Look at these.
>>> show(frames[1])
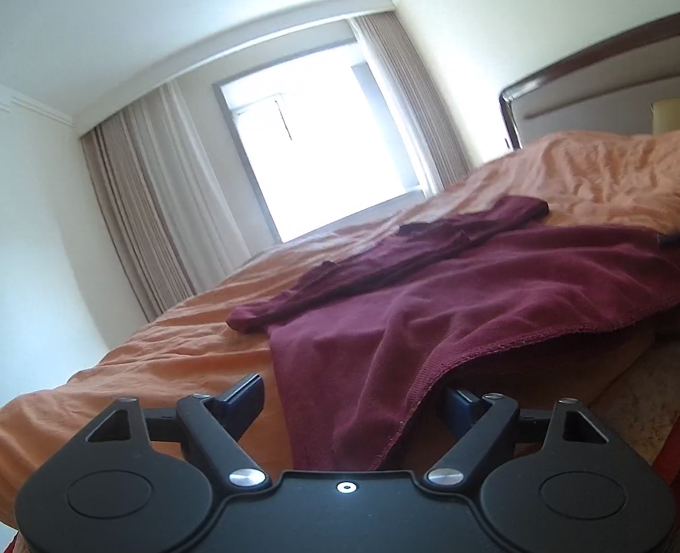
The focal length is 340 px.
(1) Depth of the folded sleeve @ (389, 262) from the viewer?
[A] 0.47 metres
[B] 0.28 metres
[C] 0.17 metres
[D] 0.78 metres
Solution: A
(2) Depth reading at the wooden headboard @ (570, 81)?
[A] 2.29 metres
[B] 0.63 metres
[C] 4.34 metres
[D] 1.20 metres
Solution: D
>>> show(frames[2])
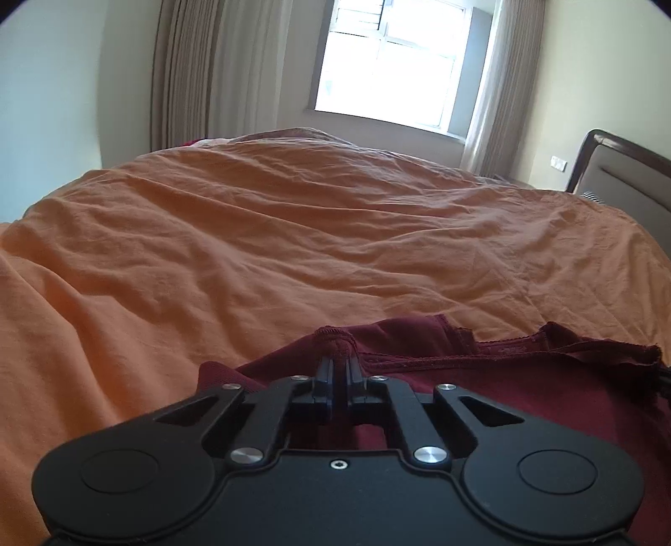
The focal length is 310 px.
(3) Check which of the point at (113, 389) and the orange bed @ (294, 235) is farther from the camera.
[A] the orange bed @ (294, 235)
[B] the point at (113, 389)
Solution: A
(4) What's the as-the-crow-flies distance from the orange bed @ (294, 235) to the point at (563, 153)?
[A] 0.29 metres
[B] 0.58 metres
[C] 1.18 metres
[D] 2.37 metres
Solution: D
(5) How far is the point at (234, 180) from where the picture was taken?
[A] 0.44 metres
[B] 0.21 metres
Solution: A
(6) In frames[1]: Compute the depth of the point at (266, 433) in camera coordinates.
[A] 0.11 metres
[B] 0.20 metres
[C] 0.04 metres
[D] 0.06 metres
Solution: B
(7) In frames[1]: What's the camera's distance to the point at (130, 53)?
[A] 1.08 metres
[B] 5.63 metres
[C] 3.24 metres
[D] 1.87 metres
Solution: D
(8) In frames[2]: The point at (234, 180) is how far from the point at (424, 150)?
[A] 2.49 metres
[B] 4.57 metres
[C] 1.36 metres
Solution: A
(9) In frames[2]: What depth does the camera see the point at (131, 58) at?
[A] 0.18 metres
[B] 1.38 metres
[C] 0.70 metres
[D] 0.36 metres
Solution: B
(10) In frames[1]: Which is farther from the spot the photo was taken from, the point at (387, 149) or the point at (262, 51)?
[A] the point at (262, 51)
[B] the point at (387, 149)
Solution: B
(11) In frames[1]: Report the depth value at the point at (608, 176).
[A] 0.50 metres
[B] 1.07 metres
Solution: A
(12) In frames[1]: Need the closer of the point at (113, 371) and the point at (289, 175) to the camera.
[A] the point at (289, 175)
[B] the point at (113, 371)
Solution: B
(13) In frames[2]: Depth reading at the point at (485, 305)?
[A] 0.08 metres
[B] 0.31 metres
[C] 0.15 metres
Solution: B
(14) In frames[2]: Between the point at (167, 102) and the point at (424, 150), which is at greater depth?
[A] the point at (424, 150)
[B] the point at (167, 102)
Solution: A
